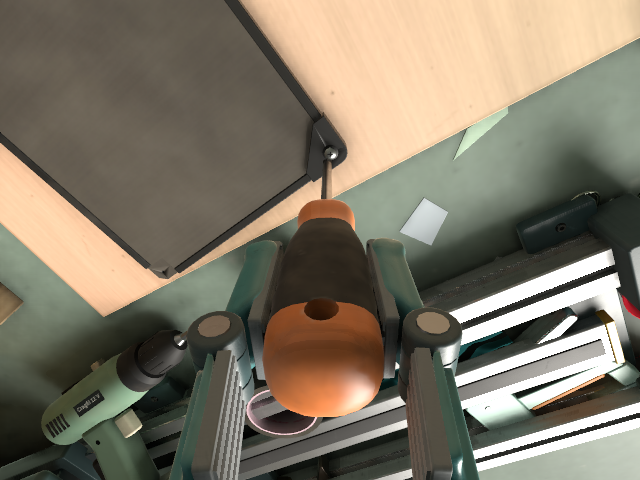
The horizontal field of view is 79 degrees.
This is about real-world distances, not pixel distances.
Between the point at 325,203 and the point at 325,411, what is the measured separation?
94mm

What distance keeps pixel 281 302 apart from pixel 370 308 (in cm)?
2.4

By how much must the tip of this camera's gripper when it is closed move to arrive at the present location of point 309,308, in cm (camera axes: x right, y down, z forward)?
(-0.5, 0.1, -3.3)

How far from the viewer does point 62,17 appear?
9.62 inches

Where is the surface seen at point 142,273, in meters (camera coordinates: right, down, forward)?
(-0.163, 0.031, 0.354)

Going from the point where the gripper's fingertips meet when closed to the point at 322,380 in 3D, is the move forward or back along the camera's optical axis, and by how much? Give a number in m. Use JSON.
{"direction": "back", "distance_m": 0.043}

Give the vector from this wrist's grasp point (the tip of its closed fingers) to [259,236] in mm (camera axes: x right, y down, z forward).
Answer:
(-56, -21, 207)

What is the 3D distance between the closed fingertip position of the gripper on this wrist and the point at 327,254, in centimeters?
1.8

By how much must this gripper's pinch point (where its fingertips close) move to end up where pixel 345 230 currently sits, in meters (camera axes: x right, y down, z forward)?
(0.008, -0.021, 0.007)

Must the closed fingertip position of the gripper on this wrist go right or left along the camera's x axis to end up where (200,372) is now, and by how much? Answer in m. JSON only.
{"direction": "left", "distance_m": 0.032}

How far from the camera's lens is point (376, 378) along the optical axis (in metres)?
0.097

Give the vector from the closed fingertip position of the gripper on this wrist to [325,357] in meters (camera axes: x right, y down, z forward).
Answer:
(-0.001, 0.010, -0.045)

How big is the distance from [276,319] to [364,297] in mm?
25

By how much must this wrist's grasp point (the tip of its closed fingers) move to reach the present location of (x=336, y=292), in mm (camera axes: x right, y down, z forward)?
(3, -3, -30)

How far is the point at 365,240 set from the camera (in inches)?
13.46

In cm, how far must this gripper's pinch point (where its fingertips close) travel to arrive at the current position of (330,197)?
7.8

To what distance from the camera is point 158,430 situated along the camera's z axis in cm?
42.0

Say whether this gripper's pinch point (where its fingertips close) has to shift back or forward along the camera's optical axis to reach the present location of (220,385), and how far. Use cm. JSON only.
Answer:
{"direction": "back", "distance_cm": 4.9}

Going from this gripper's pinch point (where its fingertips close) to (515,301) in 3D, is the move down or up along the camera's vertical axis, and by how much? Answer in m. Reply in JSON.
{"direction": "down", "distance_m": 0.034}

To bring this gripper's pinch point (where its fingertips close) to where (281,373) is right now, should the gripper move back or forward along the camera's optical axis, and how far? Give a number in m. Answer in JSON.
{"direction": "back", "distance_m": 0.041}
